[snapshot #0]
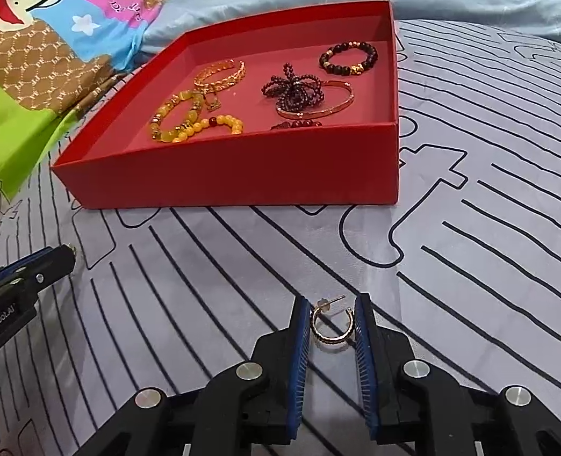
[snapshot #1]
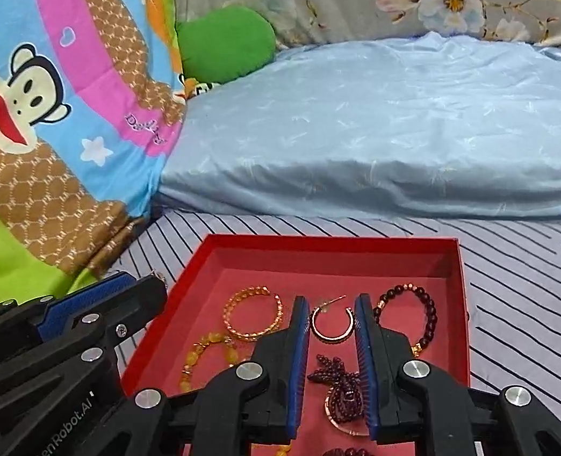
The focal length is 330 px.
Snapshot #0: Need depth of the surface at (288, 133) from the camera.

Looks like 140 mm.

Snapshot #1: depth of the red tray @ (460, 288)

It's 211 mm away.

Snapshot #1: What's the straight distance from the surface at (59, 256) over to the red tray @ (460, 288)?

Approximately 488 mm.

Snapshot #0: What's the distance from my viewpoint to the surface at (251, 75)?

Looks like 309 mm.

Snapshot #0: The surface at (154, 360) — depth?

Depth: 148 mm.

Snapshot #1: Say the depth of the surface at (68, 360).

Depth: 75 mm.

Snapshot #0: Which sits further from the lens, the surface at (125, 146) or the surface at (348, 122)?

The surface at (125, 146), I'd say.

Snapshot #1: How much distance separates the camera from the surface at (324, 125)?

519 mm, roughly.

